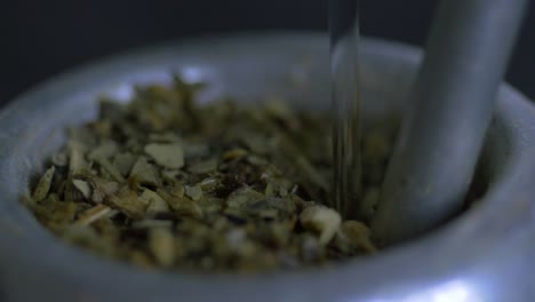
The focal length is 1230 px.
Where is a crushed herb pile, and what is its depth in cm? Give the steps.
Pixel: (202, 184)
Edges: (41, 177), (377, 195)
Apparent size = sqrt((377 - 41)**2 + (195 - 177)**2) = 336 px
Physical size ~ 4.3 cm
Distance = focal length * physical size / apparent size = 1230 * 4.3 / 336 = 15.7 cm
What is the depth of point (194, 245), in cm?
13.6
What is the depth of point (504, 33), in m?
0.140
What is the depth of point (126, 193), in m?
0.153
